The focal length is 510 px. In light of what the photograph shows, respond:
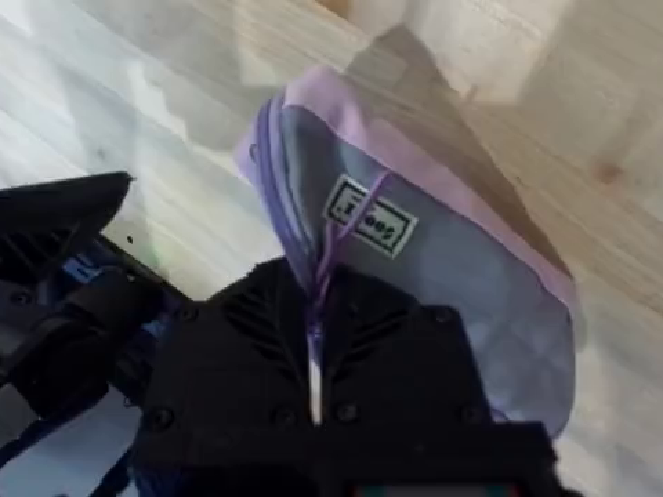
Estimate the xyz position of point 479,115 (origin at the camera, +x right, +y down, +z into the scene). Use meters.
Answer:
(0.081, -0.073, 0.279)

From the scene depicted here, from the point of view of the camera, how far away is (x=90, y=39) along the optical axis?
357mm

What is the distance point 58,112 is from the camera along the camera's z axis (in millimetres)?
409

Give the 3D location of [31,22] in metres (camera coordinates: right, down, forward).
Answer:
(-0.229, -0.173, 0.372)

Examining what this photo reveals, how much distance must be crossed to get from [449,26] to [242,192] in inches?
7.22

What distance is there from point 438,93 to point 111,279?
1.075ft

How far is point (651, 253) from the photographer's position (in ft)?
0.919

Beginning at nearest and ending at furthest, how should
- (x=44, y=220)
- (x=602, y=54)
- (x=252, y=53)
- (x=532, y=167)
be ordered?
(x=44, y=220), (x=602, y=54), (x=532, y=167), (x=252, y=53)

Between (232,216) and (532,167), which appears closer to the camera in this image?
(532,167)

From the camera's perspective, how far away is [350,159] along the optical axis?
0.684 ft

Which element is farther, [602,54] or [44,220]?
[602,54]

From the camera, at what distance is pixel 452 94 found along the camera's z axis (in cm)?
27.9

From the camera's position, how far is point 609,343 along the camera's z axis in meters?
0.317

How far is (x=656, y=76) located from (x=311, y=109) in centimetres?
16.3

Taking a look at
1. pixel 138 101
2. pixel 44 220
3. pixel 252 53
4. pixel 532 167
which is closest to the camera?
pixel 44 220

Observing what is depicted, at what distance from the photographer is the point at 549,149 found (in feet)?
0.898

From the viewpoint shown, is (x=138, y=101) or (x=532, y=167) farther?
(x=138, y=101)

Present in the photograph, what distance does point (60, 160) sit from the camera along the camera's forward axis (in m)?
0.438

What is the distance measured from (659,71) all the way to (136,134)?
1.107ft

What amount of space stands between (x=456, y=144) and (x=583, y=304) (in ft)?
0.407

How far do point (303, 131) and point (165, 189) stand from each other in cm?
23.3

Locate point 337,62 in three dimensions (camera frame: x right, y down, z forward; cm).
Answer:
(0.3, -10.9, 29.5)

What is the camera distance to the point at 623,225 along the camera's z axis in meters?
0.279
